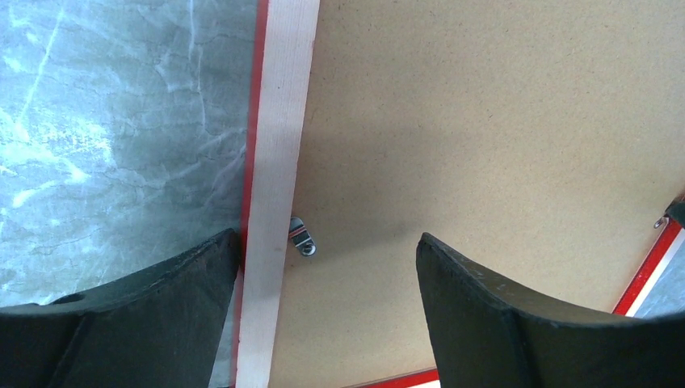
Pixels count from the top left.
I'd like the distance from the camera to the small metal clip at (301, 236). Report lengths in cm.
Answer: Roughly 15.8 centimetres from the viewpoint.
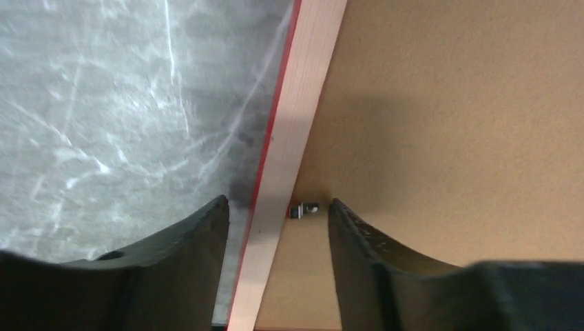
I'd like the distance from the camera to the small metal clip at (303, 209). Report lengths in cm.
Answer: Roughly 15.8 centimetres from the viewpoint.
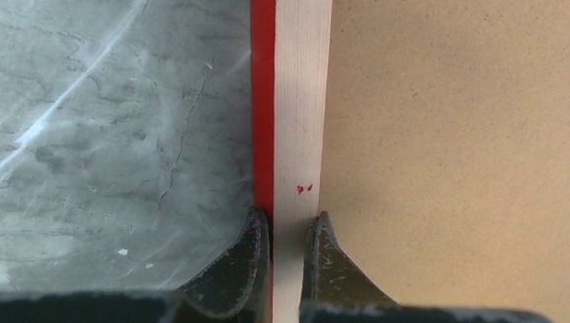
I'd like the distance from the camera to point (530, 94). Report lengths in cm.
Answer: Roughly 17.0 centimetres from the viewpoint.
